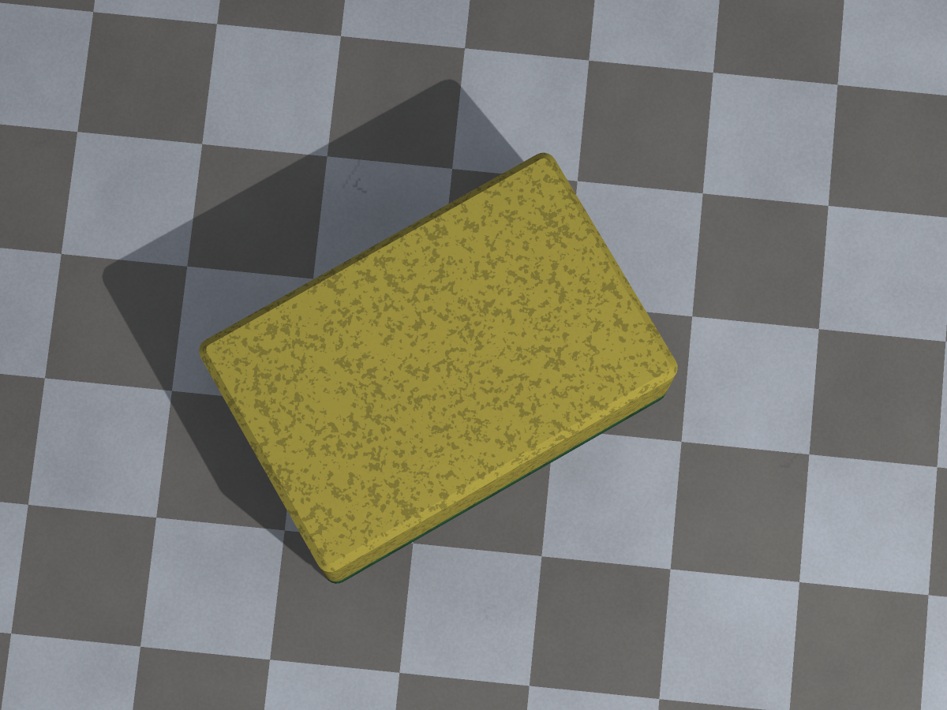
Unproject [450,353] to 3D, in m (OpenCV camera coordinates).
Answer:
(-0.006, 0.000, 0.626)

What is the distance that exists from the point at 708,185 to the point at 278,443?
0.464ft

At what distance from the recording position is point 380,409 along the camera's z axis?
0.62m

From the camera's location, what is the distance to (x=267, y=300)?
66.6 cm

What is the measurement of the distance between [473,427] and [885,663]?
5.06 inches

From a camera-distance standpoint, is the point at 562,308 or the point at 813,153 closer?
the point at 562,308

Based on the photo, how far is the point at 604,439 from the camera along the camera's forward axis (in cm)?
66.0

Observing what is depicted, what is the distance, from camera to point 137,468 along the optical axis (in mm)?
658

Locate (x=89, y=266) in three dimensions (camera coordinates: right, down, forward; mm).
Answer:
(-104, -24, 668)

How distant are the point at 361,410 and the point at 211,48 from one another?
0.397 ft

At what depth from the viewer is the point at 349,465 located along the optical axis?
621mm

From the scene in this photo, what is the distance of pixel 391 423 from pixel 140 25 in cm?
14.1

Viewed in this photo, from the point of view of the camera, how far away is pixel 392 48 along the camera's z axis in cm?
67.9

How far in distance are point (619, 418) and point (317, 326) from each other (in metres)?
0.08

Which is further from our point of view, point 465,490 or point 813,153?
point 813,153

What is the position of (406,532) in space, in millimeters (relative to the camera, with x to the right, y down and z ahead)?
(-17, 45, 625)

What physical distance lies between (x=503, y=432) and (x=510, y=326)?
0.089 feet

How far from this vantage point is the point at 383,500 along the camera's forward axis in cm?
61.9

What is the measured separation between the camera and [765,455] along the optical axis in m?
0.66

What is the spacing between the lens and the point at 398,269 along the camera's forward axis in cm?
62.9
